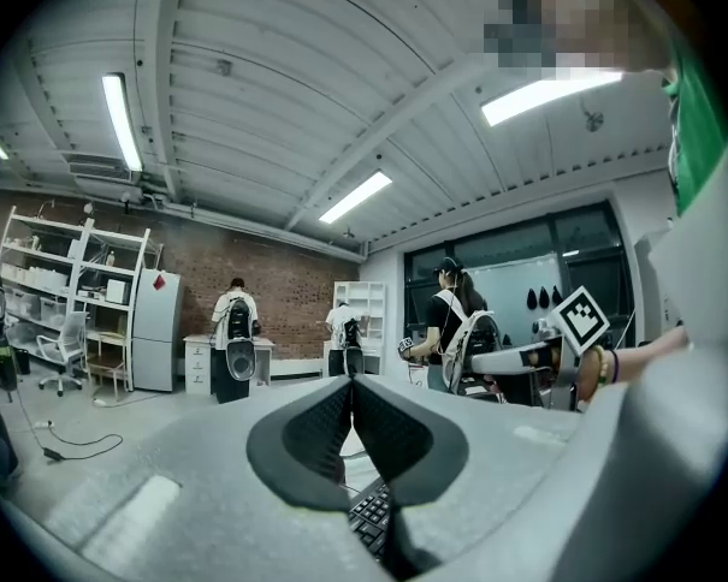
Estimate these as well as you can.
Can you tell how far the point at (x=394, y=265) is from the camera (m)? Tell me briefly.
3.57 m.
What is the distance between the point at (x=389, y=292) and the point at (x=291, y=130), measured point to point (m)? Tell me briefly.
Estimated: 3.01 m.
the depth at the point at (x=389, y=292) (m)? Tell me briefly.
Somewhere near 3.57 m.
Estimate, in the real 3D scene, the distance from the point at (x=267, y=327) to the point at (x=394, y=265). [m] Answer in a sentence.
It's about 2.62 m.
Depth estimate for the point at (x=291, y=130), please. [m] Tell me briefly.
Depth: 1.32 m.
